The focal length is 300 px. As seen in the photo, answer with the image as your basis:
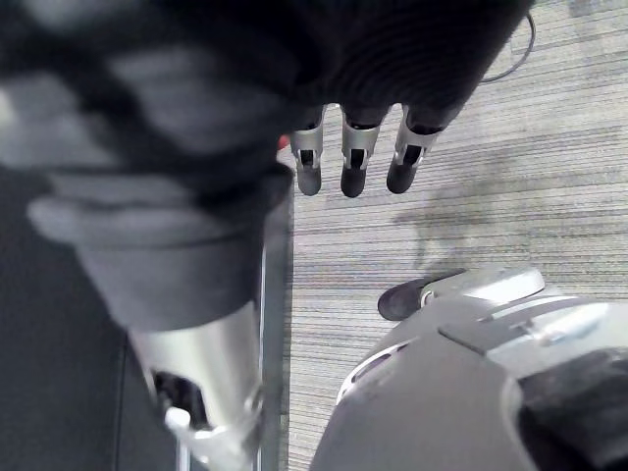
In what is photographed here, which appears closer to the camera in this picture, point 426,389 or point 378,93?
point 378,93

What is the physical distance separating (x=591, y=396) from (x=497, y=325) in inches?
2.55

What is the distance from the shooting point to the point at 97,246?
0.080m

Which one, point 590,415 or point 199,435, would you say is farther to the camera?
point 199,435

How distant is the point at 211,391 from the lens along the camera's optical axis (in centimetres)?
11.9

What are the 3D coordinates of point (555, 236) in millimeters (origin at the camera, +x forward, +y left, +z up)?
(503, -424, 18)

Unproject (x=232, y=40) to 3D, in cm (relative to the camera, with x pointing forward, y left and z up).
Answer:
(5.2, 1.3, 3.6)

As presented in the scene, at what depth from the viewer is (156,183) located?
6.9cm

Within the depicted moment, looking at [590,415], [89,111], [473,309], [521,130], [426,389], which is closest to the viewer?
[89,111]

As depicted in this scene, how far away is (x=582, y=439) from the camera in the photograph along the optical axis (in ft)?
0.263

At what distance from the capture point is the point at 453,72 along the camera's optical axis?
2.66 inches

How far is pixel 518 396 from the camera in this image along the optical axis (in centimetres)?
10.1

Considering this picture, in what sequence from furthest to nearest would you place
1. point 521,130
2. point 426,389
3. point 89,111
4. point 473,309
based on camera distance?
point 521,130, point 473,309, point 426,389, point 89,111

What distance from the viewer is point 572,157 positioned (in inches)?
19.77

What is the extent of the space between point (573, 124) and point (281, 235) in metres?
0.569

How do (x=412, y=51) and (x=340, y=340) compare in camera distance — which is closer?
(x=412, y=51)

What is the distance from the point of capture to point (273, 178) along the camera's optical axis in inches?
3.55

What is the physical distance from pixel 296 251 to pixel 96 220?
56.9 centimetres

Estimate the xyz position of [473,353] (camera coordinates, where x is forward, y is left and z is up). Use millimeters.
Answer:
(133, -75, -48)

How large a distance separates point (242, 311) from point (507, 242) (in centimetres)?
55.9

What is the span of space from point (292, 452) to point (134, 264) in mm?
672

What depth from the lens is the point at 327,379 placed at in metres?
0.602

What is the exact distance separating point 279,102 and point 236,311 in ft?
0.235
